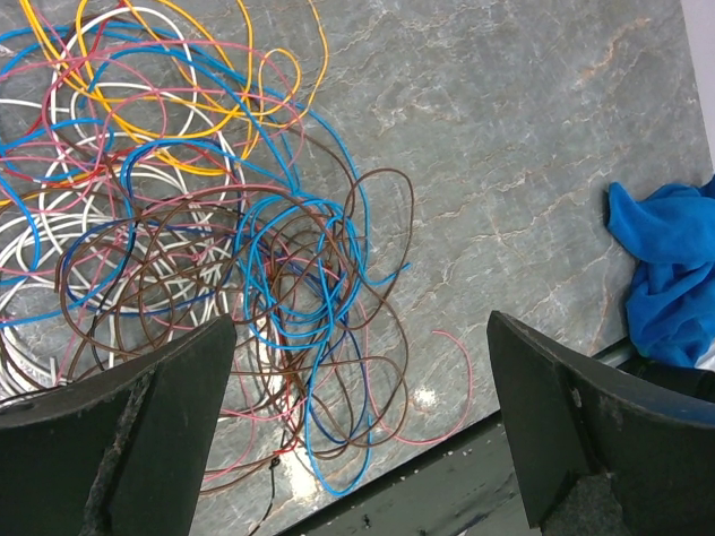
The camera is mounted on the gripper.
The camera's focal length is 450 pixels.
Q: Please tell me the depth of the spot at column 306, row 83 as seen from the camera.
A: 11.8 in
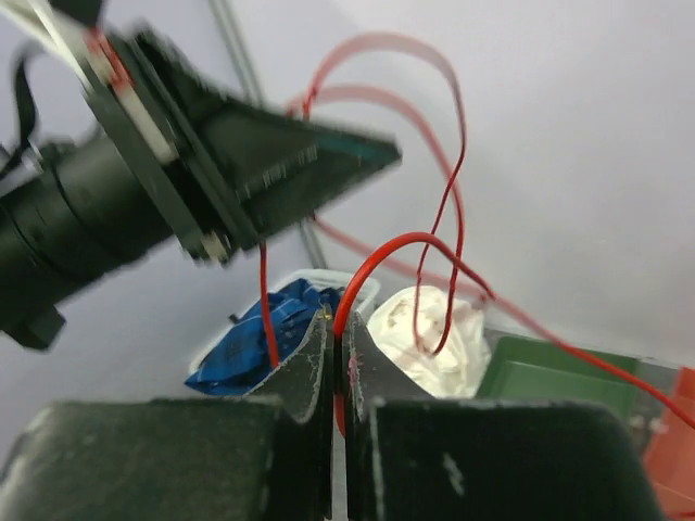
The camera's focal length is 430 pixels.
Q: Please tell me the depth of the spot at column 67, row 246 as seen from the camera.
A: 7.0 in
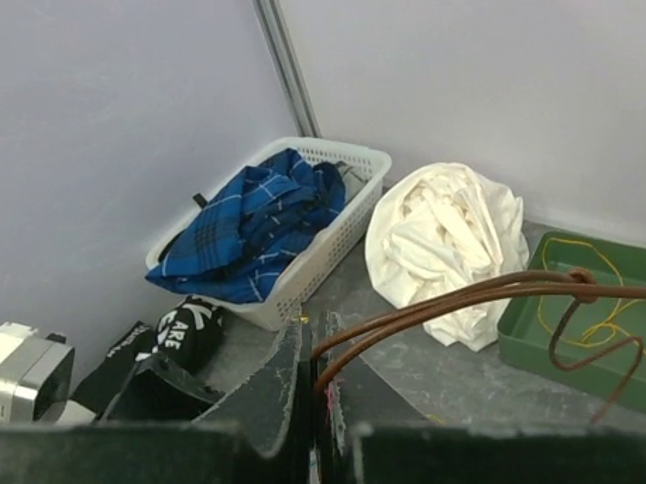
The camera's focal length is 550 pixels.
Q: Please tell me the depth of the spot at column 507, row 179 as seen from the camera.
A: 32.9 in
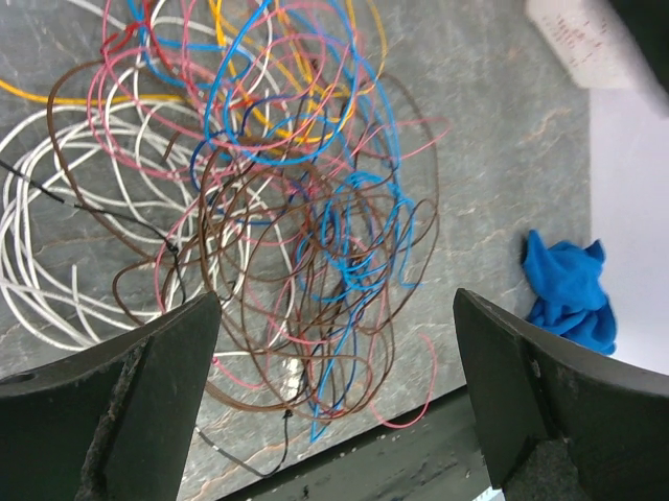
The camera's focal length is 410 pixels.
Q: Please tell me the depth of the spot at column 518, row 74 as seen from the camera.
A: 19.4 in
